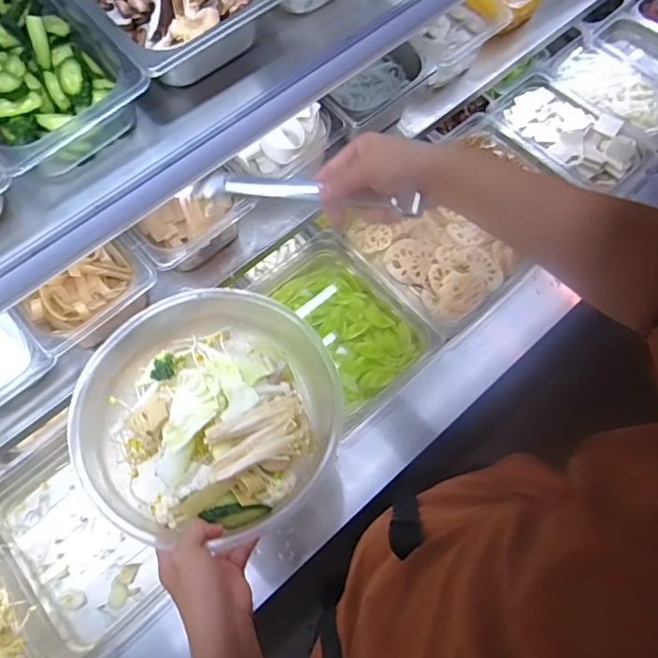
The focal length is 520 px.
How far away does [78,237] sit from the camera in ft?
1.89

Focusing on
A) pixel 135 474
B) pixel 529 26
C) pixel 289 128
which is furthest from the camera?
pixel 529 26

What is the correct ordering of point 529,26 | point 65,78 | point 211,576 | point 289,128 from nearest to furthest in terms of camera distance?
point 211,576 → point 65,78 → point 289,128 → point 529,26

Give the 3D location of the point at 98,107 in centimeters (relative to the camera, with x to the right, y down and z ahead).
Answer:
(-22.6, -21.7, 51.4)

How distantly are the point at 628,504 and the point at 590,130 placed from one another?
1052 mm

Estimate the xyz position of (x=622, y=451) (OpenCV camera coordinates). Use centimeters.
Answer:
(19.5, 8.1, 34.7)

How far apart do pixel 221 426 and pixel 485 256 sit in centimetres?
61.9

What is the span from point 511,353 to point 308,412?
0.41 meters

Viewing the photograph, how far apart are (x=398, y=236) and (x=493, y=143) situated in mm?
342

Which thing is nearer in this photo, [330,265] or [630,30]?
[330,265]

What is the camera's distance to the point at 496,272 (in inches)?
38.65

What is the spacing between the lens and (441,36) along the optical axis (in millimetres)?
936

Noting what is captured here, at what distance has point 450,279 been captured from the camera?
958mm

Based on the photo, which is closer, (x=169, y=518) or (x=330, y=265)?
(x=169, y=518)

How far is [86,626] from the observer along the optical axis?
33.56 inches

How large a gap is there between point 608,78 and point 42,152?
4.029ft

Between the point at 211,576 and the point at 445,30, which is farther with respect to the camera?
the point at 445,30

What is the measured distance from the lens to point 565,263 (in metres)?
0.51

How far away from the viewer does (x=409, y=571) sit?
477 mm

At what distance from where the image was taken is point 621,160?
1109 millimetres

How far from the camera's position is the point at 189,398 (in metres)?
0.63

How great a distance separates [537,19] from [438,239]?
47.1 cm

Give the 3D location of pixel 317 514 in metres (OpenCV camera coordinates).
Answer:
(-0.025, 0.393, 1.110)
